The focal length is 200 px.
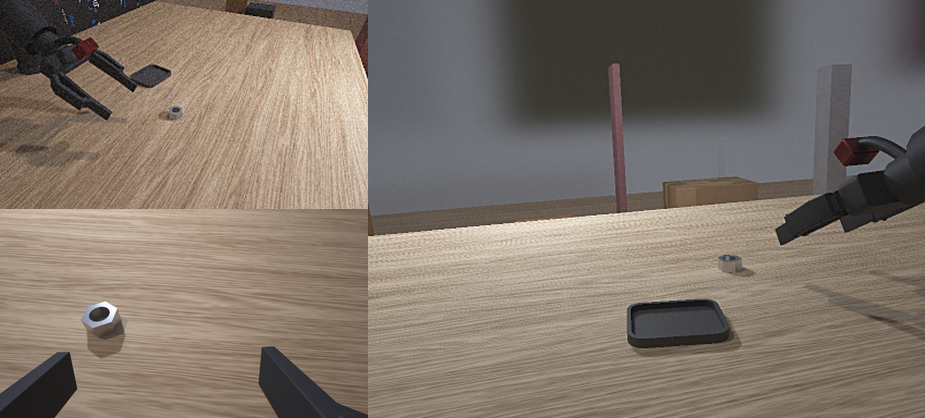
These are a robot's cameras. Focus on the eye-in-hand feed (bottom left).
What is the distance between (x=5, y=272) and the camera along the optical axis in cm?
28.1

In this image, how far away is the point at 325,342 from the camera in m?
0.206

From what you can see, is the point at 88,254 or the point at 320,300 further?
the point at 88,254

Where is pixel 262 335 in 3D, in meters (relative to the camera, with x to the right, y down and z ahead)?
(0.084, 0.023, 0.211)

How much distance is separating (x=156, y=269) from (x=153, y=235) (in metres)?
0.101

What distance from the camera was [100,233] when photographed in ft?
1.179

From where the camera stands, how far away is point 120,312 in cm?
23.2

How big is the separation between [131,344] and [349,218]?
19.66 inches

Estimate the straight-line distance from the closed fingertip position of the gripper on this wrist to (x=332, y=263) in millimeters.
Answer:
322

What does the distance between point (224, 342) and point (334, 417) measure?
14.6 centimetres

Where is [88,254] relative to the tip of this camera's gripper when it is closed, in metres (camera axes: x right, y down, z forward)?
(-0.141, -0.122, 0.205)

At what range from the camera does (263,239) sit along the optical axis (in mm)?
348

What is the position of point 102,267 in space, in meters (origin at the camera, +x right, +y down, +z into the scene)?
(-0.119, -0.068, 0.291)

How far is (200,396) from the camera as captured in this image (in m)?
0.168

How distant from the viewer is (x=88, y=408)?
162 millimetres

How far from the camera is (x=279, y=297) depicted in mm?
251

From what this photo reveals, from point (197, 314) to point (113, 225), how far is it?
270mm

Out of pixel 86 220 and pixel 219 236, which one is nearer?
pixel 219 236

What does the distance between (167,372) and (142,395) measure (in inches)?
1.15

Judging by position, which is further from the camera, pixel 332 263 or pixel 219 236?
pixel 219 236

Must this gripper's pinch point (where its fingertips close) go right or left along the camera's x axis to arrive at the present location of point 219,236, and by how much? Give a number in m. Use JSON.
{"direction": "right", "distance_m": 0.073}

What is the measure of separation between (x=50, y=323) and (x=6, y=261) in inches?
6.65

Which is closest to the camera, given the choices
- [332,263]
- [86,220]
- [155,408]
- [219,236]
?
[155,408]

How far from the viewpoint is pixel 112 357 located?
0.193 meters

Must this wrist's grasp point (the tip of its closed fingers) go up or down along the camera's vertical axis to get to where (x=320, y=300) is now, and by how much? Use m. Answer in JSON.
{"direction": "up", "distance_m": 0.047}

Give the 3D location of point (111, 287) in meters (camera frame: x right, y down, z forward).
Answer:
(-0.095, -0.034, 0.261)

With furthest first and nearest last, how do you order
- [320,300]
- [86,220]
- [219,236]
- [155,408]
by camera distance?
1. [86,220]
2. [219,236]
3. [320,300]
4. [155,408]
